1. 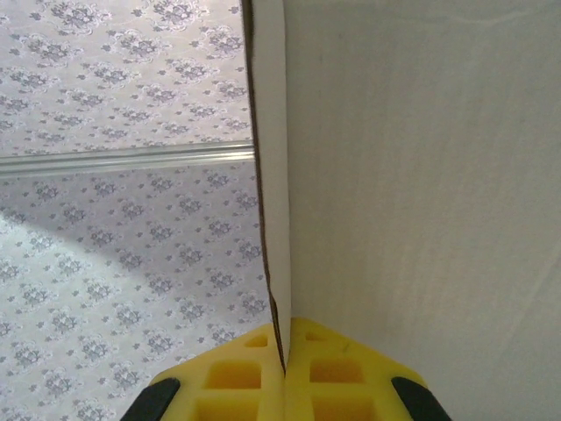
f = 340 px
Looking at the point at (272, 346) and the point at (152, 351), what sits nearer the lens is the point at (272, 346).
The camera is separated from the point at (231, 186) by 80 centimetres.
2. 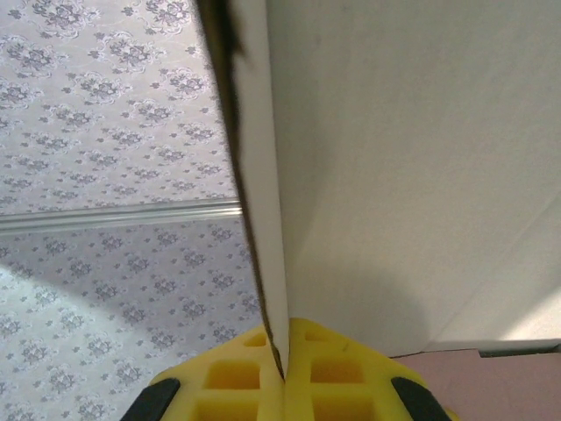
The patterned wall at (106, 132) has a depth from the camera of 60 centimetres.
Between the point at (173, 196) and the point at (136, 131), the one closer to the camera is the point at (136, 131).
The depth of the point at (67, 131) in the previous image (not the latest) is 70 centimetres.
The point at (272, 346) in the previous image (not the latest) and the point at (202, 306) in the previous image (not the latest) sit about 68 centimetres from each other.
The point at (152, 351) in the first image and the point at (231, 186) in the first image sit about 39 centimetres from each other.
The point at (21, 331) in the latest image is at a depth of 72 centimetres.
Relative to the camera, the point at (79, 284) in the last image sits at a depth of 77 centimetres.
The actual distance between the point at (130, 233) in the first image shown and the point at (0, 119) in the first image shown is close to 32 centimetres.
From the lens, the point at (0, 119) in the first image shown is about 64 centimetres away.
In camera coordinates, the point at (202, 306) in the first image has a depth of 72 centimetres.
